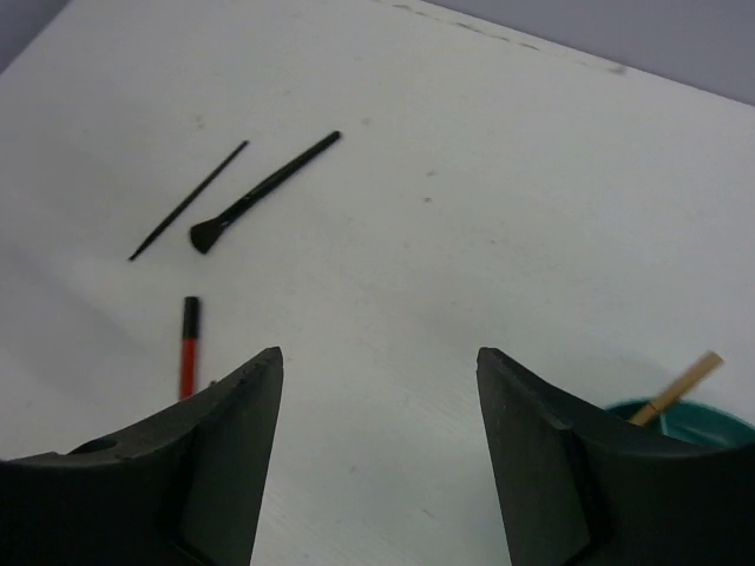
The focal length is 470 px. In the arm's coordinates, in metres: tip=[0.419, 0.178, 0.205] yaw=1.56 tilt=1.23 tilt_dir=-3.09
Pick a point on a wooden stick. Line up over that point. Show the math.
Wooden stick: pixel (675, 387)
Where the gripper would land: (429, 422)
Error right in the picture ~ 0.132 m
Error up in the picture ~ 0.003 m
Picture right, in the arm's axes = (cos(yaw), sin(yaw)) = (cos(1.56), sin(1.56)) = (0.011, 1.000)
Picture up, in the arm's axes = (-sin(yaw), cos(yaw)) = (-1.000, 0.011)
Move = error right * picture right + error up * picture up = 0.132 * (0.011, 1.000) + 0.003 * (-1.000, 0.011) = (-0.002, 0.132) m
Target = tip + move = (0.419, 0.178) + (-0.002, 0.132) = (0.417, 0.310) m
Length of the move = sqrt((-0.002)**2 + 0.132**2) = 0.132 m
Lined up to begin with (within 0.02 m)? 0.132 >= 0.02, so no
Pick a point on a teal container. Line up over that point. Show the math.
Teal container: pixel (696, 416)
Where the gripper would land: (429, 422)
Error right in the picture ~ 0.151 m
Error up in the picture ~ -0.008 m
Picture right, in the arm's axes = (cos(yaw), sin(yaw)) = (cos(1.56), sin(1.56)) = (0.011, 1.000)
Picture up, in the arm's axes = (-sin(yaw), cos(yaw)) = (-1.000, 0.011)
Move = error right * picture right + error up * picture up = 0.151 * (0.011, 1.000) + (-0.008) * (-1.000, 0.011) = (0.010, 0.151) m
Target = tip + move = (0.419, 0.178) + (0.010, 0.151) = (0.429, 0.329) m
Length of the move = sqrt(0.010**2 + 0.151**2) = 0.151 m
Lined up to begin with (within 0.02 m)? 0.151 >= 0.02, so no
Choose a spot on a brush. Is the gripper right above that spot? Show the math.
Brush: pixel (266, 189)
Where the gripper would land: (429, 422)
Error right in the picture ~ -0.144 m
Error up in the picture ~ 0.214 m
Picture right, in the arm's axes = (cos(yaw), sin(yaw)) = (cos(1.56), sin(1.56)) = (0.011, 1.000)
Picture up, in the arm's axes = (-sin(yaw), cos(yaw)) = (-1.000, 0.011)
Move = error right * picture right + error up * picture up = -0.144 * (0.011, 1.000) + 0.214 * (-1.000, 0.011) = (-0.216, -0.142) m
Target = tip + move = (0.419, 0.178) + (-0.216, -0.142) = (0.203, 0.036) m
Length of the move = sqrt((-0.216)**2 + (-0.142)**2) = 0.258 m
Lined up (within 0.02 m)? 0.258 >= 0.02, so no
